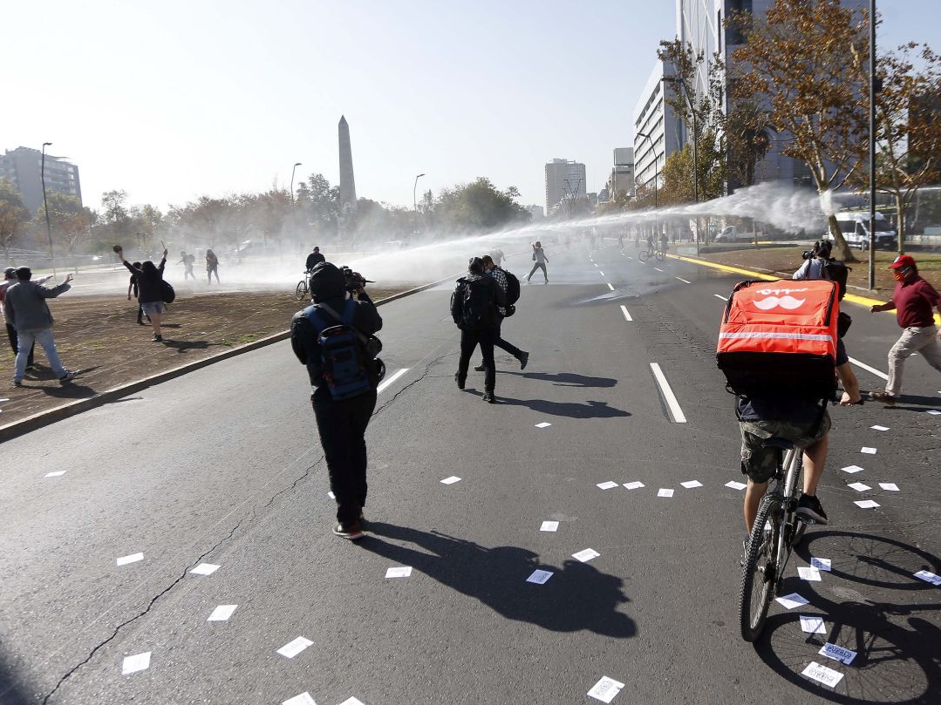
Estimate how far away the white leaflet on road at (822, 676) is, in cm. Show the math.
Edges: (804, 667), (840, 682)
Physical size ≈ 16.2 cm
Size in pixels = √((840 − 804)² + (682 − 667)²) = 39 px
Focal length ≈ 710 px
Distance from the camera = focal length × physical size ÷ size in pixels = 710 × 16.2 ÷ 39 = 294.9 cm
